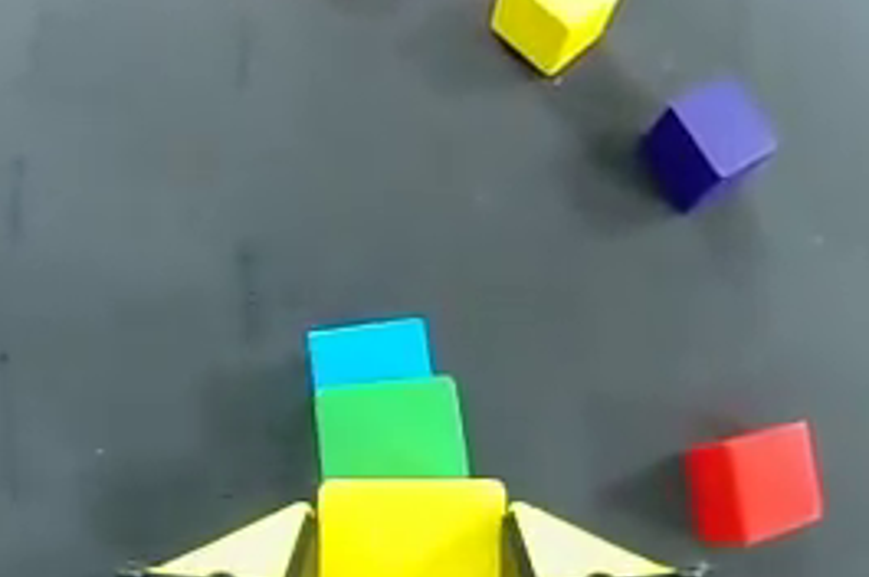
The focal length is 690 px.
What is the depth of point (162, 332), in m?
0.20
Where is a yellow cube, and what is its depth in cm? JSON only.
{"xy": [555, 1], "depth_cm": 21.8}
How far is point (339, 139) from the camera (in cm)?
23.1
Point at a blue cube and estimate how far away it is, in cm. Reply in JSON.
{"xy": [372, 352], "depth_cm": 17.7}
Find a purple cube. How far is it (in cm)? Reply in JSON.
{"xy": [709, 139], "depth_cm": 20.5}
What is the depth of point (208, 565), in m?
0.09
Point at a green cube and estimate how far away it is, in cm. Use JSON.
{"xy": [382, 427], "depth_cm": 14.2}
